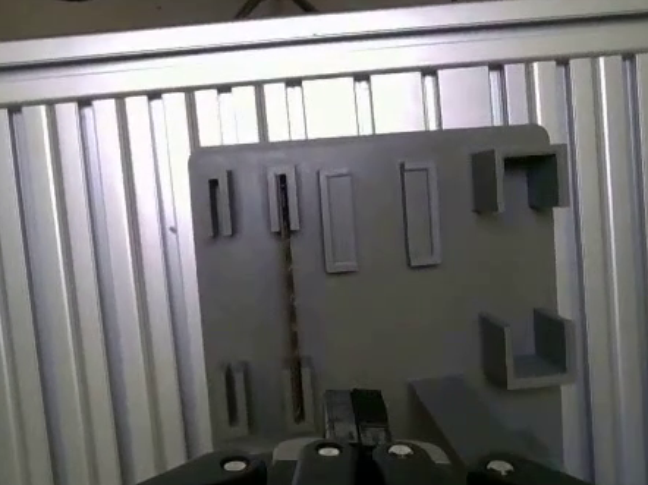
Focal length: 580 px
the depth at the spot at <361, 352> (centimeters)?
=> ~33.6 centimeters.
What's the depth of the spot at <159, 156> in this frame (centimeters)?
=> ~32.7 centimeters.
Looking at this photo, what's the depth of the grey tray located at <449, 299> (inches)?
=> ~13.3 inches.
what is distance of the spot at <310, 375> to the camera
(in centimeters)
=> ~33.6 centimeters.
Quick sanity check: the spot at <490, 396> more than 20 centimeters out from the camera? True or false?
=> True.
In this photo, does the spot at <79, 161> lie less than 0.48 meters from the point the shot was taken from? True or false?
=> True.
